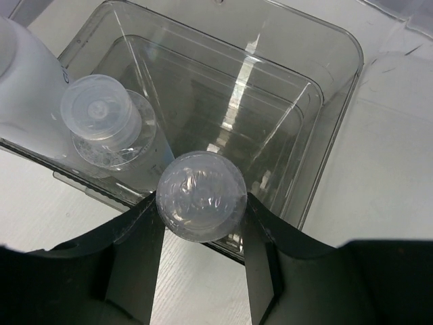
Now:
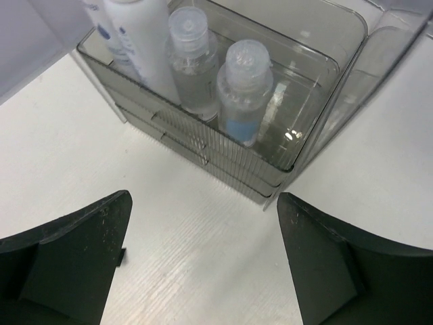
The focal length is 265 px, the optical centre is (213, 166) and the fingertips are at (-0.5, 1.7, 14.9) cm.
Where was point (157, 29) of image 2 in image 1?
[49, 107]
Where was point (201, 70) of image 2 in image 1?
[137, 164]
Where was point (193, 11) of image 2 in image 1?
[102, 80]
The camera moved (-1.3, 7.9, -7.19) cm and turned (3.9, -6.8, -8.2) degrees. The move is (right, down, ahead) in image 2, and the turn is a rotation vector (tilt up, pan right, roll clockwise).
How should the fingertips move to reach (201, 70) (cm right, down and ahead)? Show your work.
Match in image 1: (137, 164)
Lens distortion: small
Corrected for the turn = (137, 164) rotated by (-3.9, 6.8, 8.2) degrees = (170, 173)
Disparity in y = 173 - 70 = 103 px
Pixels from centre = 173 - 166 = 7 px
Depth = (focal length * move down - pixels from centre * move ahead) / disparity = (265 * 7.9 - 7 * (-7.19)) / 103 = (2093.5 - (-50.33)) / 103 = 2143.83 / 103 = 20.8 cm
Right of the camera = (x - centre x) * depth / focal length = (201 - 213) * 20.8 / 265 = -0.9 cm
Down from the camera = (y - centre y) * depth / focal length = (70 - 166) * 20.8 / 265 = -7.5 cm
Offset = (right, down, depth) - fingertips = (-0.9, -7.5, 20.8) - (-0.5, 1.7, 14.9) = (-0.4, -9.2, 5.9) cm
Between the fingers? no
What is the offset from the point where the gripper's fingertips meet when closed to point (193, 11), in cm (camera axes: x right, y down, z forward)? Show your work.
Match in image 1: (102, 80)
Lens distortion: small
Corrected for the turn = (102, 80) rotated by (-3.9, 6.8, 8.2) degrees = (150, 91)
Disparity in y = 91 - 11 = 80 px
Pixels from centre = 91 - 166 = -75 px
Depth = (focal length * move down - pixels from centre * move ahead) / disparity = (265 * 7.9 - (-75) * (-7.19)) / 80 = (2093.5 - 539.25) / 80 = 1554.25 / 80 = 19.4 cm
Right of the camera ~ -1.5 cm
Down from the camera ~ -11.5 cm
Offset = (right, down, depth) - fingertips = (-1.5, -11.5, 19.4) - (-0.5, 1.7, 14.9) = (-1.0, -13.2, 4.5) cm
Between the fingers? no
